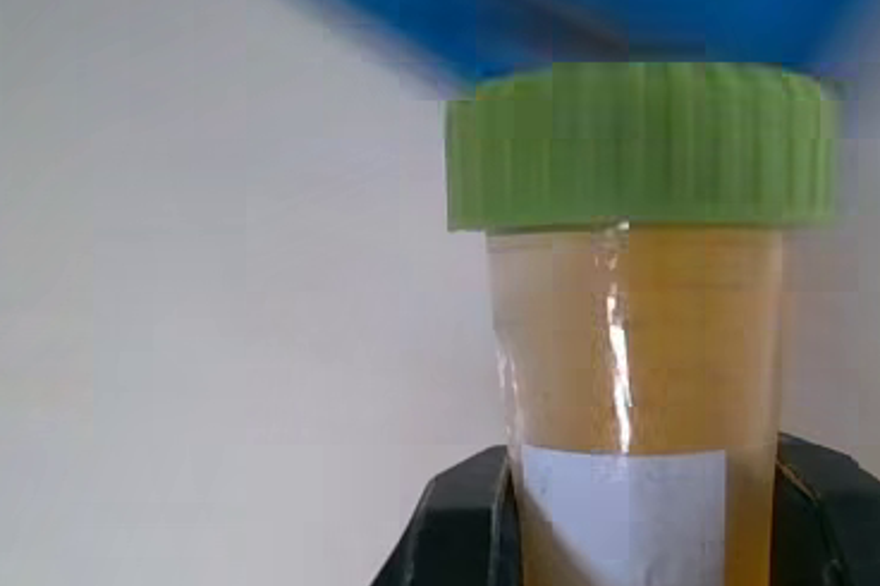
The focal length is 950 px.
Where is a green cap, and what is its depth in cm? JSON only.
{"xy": [570, 144], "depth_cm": 7.1}
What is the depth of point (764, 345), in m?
0.079
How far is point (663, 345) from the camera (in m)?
0.074
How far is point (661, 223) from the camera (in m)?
0.072
